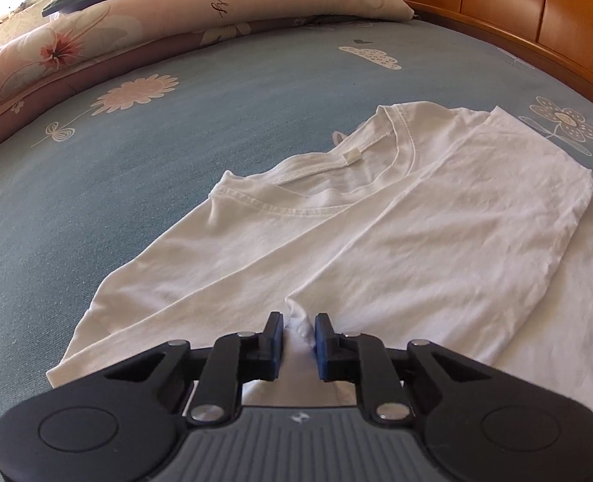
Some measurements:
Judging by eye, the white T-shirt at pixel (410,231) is 20 cm from the camera.
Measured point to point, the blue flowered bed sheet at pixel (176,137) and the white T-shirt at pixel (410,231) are 24 cm apart.
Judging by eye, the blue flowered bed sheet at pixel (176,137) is 30 cm from the camera.
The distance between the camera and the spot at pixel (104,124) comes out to 34 cm.
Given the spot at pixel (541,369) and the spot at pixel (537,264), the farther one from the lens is the spot at pixel (537,264).
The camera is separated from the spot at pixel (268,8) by 55 cm.
